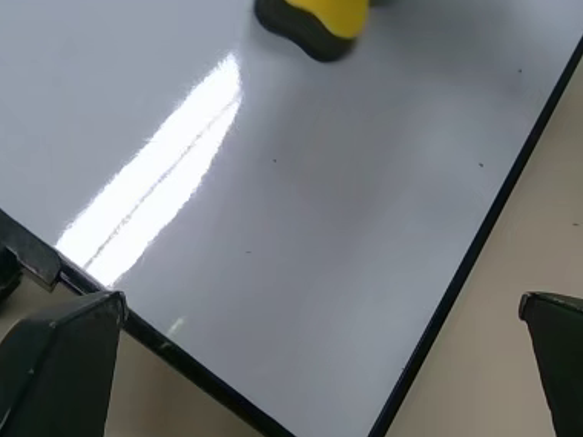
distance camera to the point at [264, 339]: 16.3 cm
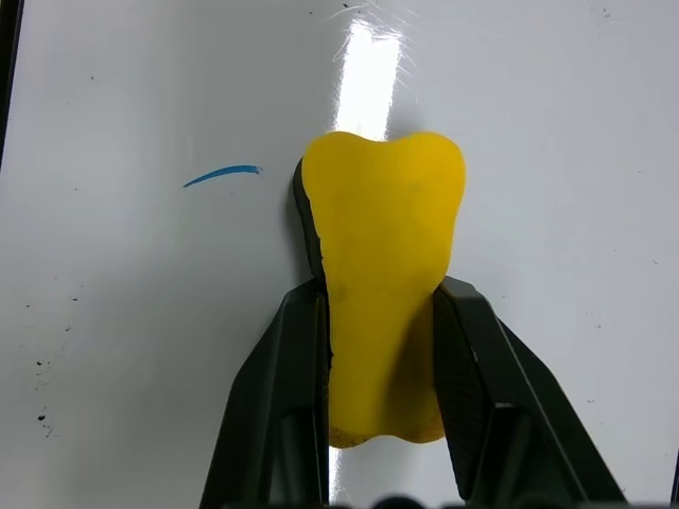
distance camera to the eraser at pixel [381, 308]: 8.6 cm
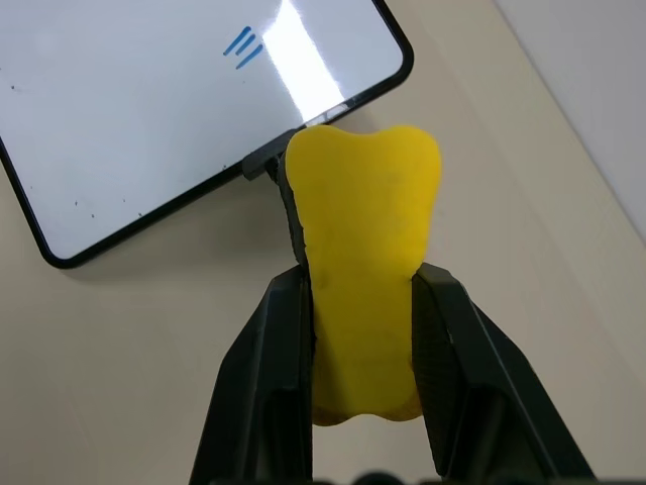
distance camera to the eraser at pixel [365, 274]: 8.6 cm
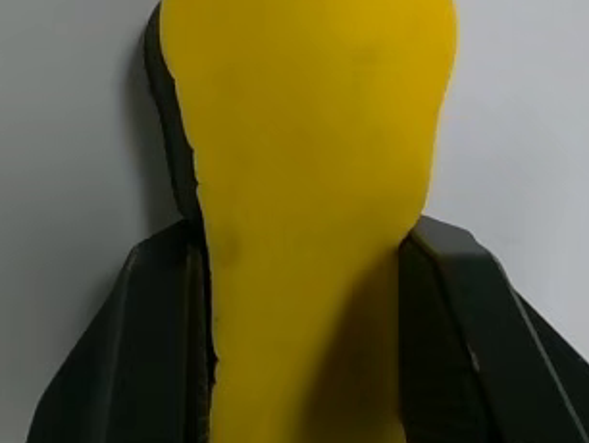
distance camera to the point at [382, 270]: 8.9 cm
